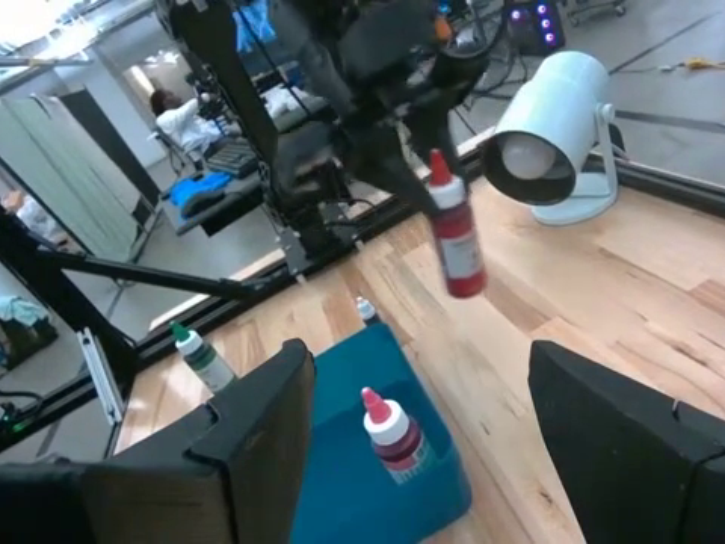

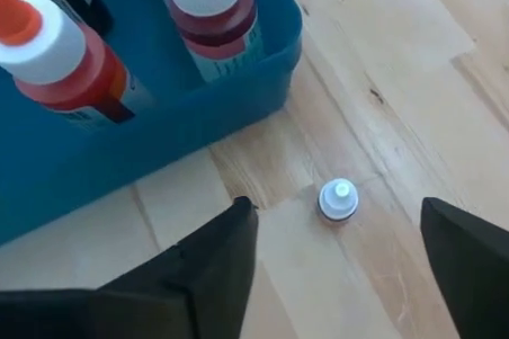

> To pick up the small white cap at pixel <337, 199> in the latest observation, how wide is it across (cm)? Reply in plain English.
Roughly 1.8 centimeters.
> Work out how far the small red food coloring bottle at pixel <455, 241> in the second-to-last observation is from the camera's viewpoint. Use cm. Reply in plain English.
Its depth is about 36.8 centimeters.
